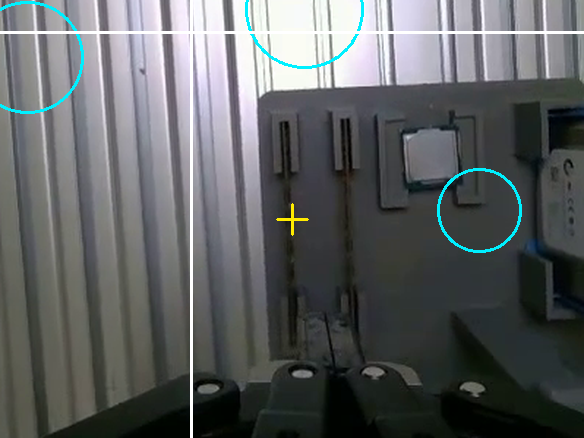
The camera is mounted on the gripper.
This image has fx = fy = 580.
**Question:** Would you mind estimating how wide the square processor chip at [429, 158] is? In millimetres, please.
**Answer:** 34

